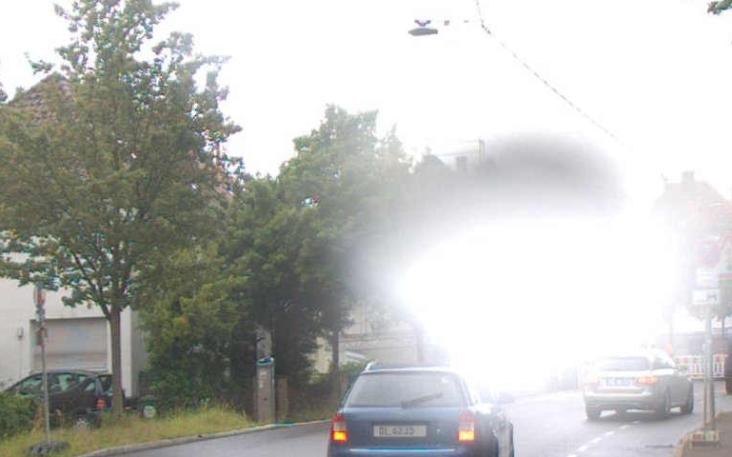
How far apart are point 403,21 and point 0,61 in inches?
294

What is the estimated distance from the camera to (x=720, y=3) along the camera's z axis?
2188 cm

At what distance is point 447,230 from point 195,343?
952cm

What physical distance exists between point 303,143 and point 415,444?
91.1 feet

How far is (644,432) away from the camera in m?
27.2

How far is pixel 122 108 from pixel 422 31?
5.66 metres

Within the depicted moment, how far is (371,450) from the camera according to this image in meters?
14.8

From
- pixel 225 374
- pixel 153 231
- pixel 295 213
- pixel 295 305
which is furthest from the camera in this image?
pixel 295 305

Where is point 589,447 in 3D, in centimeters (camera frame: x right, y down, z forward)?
(351, 327, 2400)

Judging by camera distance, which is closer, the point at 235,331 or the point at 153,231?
the point at 153,231

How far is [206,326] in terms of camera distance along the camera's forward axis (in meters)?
38.2

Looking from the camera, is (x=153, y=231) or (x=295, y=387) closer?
(x=153, y=231)

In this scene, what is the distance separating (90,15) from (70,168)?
273cm

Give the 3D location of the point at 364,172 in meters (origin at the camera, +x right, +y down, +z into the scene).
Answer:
(-0.06, -1.35, 39.79)

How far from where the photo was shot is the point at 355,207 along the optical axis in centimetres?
3942

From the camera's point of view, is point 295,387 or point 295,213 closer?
point 295,213

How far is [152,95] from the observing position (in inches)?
1083

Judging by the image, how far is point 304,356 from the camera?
1835 inches

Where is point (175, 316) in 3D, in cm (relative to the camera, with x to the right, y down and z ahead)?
(-480, 213, 3873)

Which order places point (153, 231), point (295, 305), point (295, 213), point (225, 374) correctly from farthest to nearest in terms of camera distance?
point (295, 305), point (225, 374), point (295, 213), point (153, 231)

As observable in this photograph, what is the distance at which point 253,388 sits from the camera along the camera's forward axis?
4338 cm

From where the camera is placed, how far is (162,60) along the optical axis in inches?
1132

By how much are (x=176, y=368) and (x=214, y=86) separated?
13.1 m
